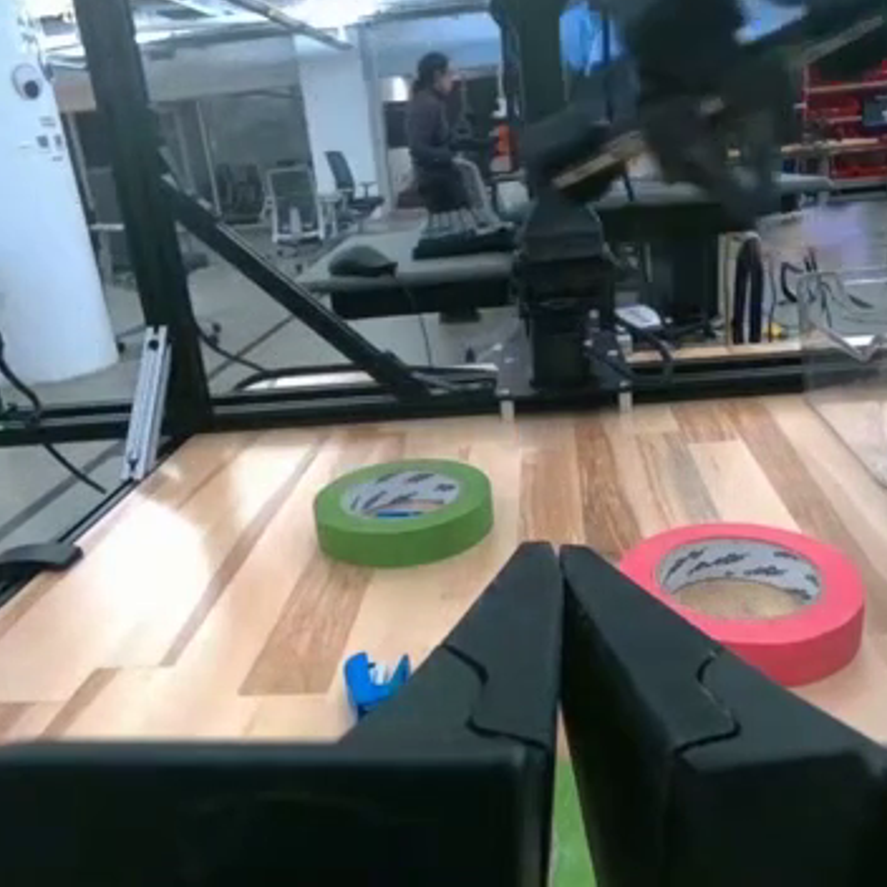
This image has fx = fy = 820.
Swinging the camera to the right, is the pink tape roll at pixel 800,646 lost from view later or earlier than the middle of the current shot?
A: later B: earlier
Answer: A
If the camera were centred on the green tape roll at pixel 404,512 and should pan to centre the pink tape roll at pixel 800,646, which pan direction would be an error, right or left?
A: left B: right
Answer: A
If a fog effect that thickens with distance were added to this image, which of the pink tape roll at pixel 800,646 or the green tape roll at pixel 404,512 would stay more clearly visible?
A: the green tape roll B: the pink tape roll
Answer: B
